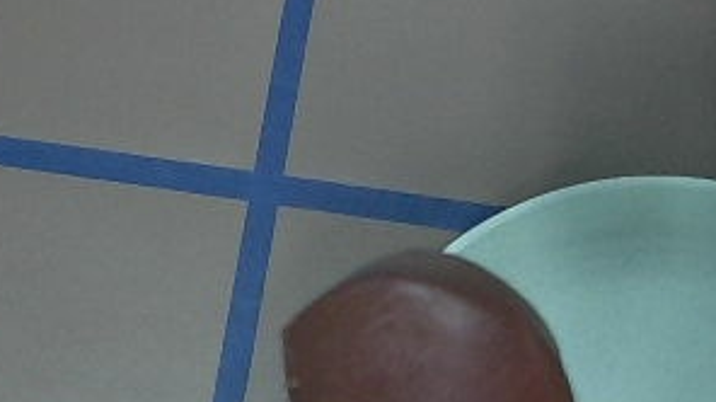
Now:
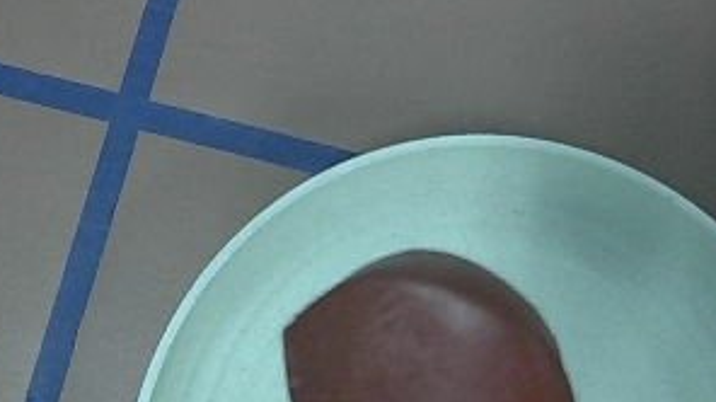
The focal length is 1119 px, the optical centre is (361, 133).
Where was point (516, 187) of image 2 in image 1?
[657, 225]
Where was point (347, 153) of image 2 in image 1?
[491, 209]
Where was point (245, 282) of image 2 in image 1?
hidden
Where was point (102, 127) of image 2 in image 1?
[242, 206]
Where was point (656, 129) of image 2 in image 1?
out of view
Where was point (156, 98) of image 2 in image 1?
[290, 172]
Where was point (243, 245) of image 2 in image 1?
hidden
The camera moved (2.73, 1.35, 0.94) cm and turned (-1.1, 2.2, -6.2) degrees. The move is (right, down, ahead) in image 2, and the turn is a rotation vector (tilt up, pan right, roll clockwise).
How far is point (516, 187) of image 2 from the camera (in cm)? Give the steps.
In image 1: (657, 225)
Lens distortion: small
Without the rotation = (657, 225) rotated by (1.1, -2.2, 6.2) degrees = (601, 231)
Shift in x = 601 - 516 = 85 px
Pixels from centre = 601 - 361 = 240 px
Depth = (focal length * move right - pixels from centre * move ahead) / shift = (1119 * 2.73 - 240 * 0.94) / 85 = (3054.87 - 225.6) / 85 = 2829.27 / 85 = 33.3 cm
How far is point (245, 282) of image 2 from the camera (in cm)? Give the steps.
In image 1: hidden, so can't triangulate
Depth: about 32.5 cm
